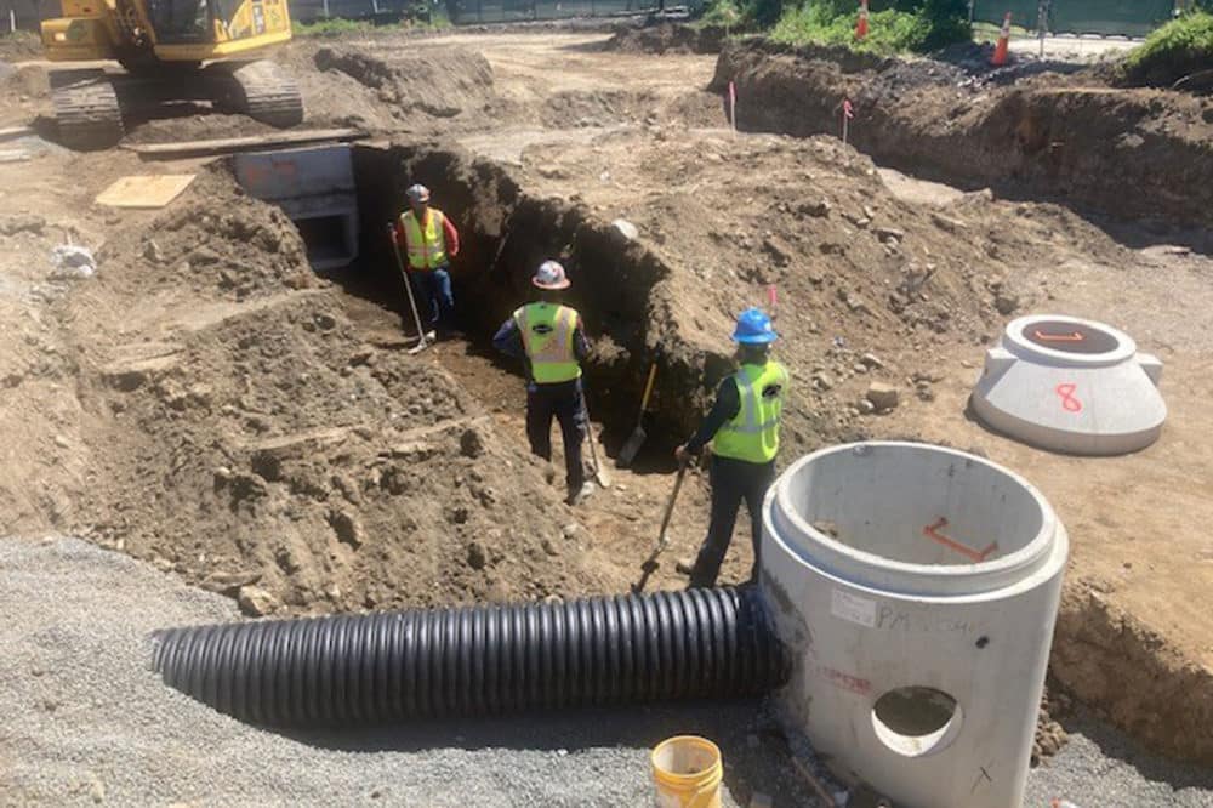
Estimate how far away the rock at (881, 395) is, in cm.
935.2
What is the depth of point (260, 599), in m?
6.215
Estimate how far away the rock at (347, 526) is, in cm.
688.7
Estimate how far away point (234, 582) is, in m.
6.293
